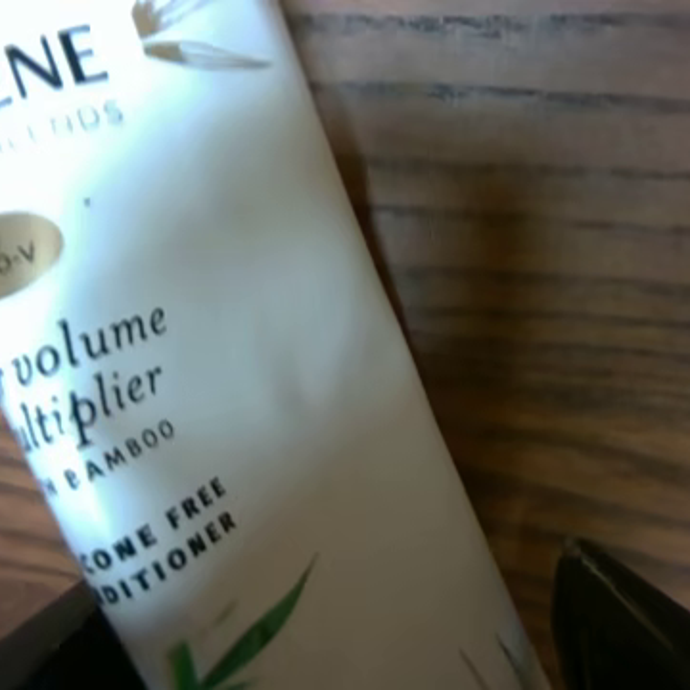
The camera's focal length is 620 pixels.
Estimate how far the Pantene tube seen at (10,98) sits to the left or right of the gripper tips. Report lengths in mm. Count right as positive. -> -32
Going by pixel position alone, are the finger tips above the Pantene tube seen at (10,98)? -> no
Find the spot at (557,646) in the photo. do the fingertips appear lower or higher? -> higher
